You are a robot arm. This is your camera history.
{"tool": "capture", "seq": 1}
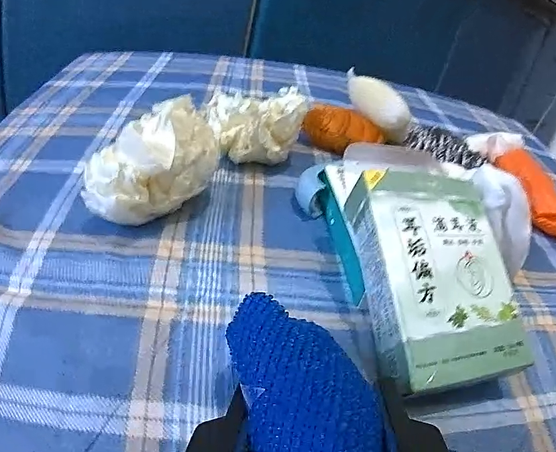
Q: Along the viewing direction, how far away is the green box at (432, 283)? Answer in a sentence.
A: In camera coordinates, the green box at (432, 283) has a depth of 13.7 cm.
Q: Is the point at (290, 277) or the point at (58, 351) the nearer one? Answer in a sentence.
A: Looking at the point at (290, 277) and the point at (58, 351), the camera sits closer to the point at (58, 351).
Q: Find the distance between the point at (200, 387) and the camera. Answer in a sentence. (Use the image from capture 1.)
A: As far as I can tell, the point at (200, 387) is 13.2 cm from the camera.
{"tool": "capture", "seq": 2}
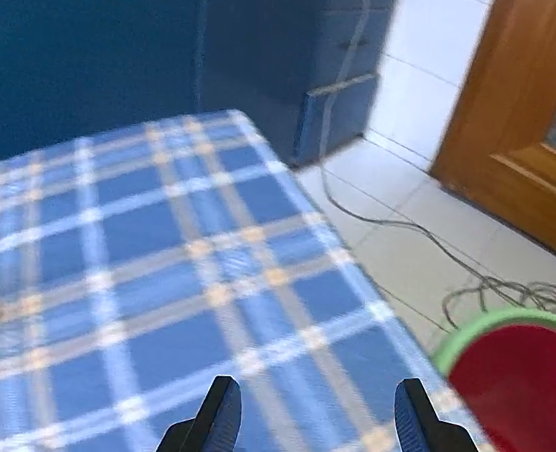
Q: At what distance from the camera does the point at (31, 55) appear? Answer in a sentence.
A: The camera is separated from the point at (31, 55) by 47.9 cm.
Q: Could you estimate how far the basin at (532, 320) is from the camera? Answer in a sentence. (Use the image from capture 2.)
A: As far as I can tell, the basin at (532, 320) is 28.1 cm from the camera.
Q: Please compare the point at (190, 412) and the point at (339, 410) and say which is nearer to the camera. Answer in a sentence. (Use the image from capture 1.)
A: Comparing the point at (190, 412) with the point at (339, 410), the nearer to the camera is the point at (339, 410).
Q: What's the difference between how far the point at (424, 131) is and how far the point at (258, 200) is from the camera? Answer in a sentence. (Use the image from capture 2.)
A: With the point at (258, 200) set to zero depth, the point at (424, 131) sits at 103.9 cm.
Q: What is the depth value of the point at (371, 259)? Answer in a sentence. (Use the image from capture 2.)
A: Looking through the camera, the point at (371, 259) is about 106.7 cm away.
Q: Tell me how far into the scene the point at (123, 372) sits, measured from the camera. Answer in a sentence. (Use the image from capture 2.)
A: The point at (123, 372) sits 19.7 cm from the camera.
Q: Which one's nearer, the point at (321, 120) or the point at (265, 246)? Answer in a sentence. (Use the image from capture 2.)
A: The nearer to the camera, of the point at (321, 120) and the point at (265, 246), is the point at (265, 246).
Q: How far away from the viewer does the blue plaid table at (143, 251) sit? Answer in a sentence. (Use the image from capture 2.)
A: The range from the camera to the blue plaid table at (143, 251) is 26.1 cm.
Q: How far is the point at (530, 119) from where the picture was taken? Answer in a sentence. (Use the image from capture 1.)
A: The distance between the lens and the point at (530, 119) is 112.7 cm.
